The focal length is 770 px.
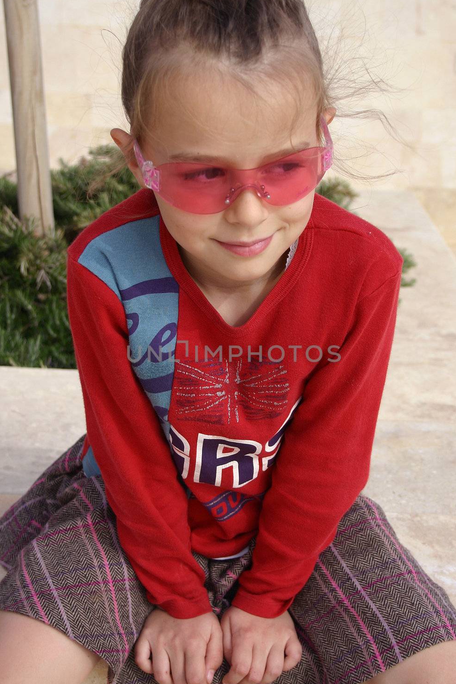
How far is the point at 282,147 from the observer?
4.22ft

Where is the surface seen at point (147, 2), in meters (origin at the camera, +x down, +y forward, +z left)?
(-0.58, 1.33, 0.14)

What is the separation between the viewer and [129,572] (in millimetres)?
1604

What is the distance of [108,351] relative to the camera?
1.49m

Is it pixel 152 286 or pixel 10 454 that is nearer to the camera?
pixel 152 286

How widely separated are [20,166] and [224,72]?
2877mm

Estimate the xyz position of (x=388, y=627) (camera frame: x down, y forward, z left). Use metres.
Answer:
(0.56, 1.51, -0.32)

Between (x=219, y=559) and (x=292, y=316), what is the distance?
1.96 feet

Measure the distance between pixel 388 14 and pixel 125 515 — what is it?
5.72 meters

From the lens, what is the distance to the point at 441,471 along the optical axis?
2.26 meters

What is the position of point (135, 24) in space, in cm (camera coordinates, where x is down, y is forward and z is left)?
(-55, 134, 16)

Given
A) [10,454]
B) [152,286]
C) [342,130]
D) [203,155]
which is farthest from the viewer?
[342,130]

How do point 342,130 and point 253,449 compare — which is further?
point 342,130

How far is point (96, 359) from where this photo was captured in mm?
1536

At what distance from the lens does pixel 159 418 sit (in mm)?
1598

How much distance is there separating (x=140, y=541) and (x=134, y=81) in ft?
2.92

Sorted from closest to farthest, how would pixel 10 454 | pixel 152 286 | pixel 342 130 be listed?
pixel 152 286
pixel 10 454
pixel 342 130

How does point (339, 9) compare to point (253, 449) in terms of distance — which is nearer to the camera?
point (253, 449)

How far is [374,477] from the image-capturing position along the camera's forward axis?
223 centimetres

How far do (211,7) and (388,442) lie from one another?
5.11ft

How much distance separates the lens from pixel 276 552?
61.6 inches

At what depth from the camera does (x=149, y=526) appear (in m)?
1.55

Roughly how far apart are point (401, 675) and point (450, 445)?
105 centimetres
